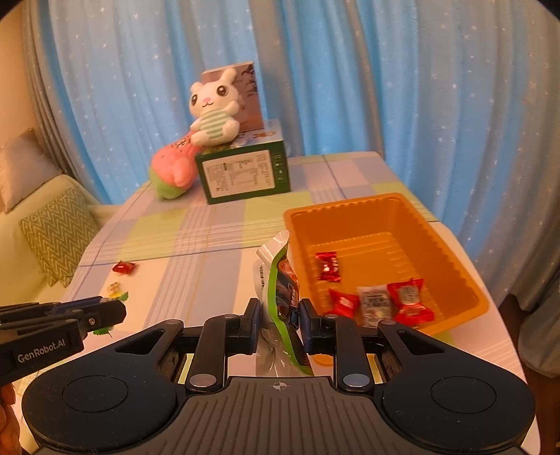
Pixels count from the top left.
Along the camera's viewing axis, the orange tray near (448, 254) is 12 in out.
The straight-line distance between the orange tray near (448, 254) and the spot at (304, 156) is 23 in.
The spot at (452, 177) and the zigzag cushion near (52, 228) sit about 67 in from each other.
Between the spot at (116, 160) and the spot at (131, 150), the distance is 6 in.
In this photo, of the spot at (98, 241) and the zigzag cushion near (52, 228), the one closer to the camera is the spot at (98, 241).
